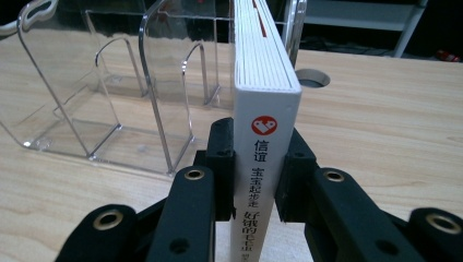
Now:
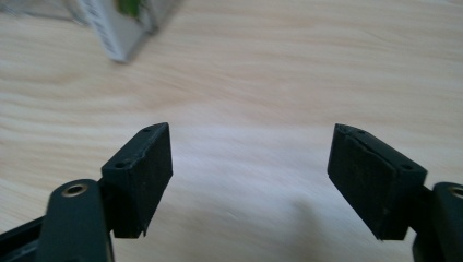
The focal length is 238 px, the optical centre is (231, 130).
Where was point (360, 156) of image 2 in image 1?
on the gripper
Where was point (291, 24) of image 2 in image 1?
[400, 180]
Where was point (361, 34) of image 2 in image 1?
out of view
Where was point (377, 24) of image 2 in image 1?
out of view
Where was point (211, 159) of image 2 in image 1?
out of view
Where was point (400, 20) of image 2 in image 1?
out of view
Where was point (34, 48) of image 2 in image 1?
hidden
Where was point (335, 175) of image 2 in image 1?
on the gripper
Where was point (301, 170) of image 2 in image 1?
out of view
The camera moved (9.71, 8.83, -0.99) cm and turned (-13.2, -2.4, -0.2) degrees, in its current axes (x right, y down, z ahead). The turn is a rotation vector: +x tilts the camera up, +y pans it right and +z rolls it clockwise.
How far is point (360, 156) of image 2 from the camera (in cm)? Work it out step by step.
Same point in image 1: it moves with the camera, so can't triangulate
Estimated depth ≈ 7.9 cm
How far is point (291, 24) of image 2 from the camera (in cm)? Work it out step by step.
Same point in image 1: (400, 180)
Lens distortion: small
Without the rotation = (400, 180) rotated by (13.2, 2.4, 0.2) degrees = (411, 126)
Disparity in x = 411 - 291 = 120 px
Pixels from centre = 411 - 231 = 180 px
Depth = (focal length · move right - pixels from centre · move ahead) / disparity = (238 · 9.71 - 180 · (-0.99)) / 120 = (2310.98 - (-178.2)) / 120 = 2489.18 / 120 = 20.7 cm
